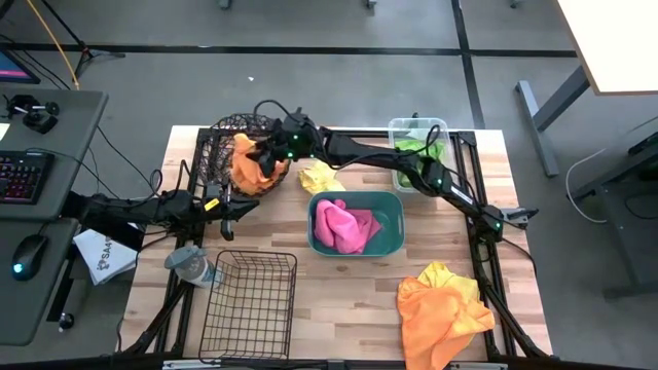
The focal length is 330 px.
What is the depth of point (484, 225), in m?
0.902
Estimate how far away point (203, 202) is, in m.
0.865
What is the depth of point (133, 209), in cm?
86.7
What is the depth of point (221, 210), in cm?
85.3
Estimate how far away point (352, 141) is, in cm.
80.6
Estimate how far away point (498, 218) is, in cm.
91.8
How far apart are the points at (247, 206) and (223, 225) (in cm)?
8.6
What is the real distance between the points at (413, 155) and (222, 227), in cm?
49.8
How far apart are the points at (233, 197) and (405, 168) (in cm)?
45.3
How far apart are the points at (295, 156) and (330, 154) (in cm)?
10.5
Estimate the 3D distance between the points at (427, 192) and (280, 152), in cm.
38.7
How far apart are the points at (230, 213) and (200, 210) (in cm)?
7.9
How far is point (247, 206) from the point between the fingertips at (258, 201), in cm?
3.3
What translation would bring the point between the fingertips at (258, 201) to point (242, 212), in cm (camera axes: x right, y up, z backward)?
-4.4, -2.8, 0.4
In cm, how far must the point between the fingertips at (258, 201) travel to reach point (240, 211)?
5.5
